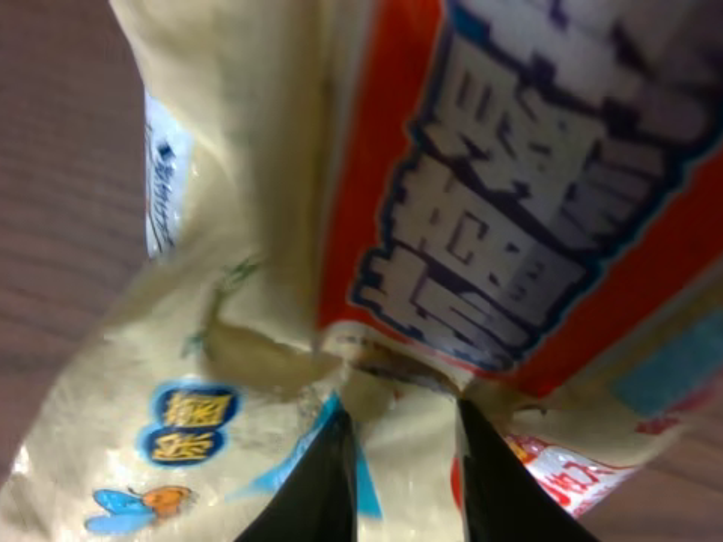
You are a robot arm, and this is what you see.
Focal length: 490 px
The range from the camera to the point at column 457, row 398 is 107 millimeters.
From the lens, the point at column 347, row 485 is about 76 millimeters away.
Seen from the camera, the point at column 29, row 146 lies further off than the point at column 467, row 420 by about 23 millimeters.
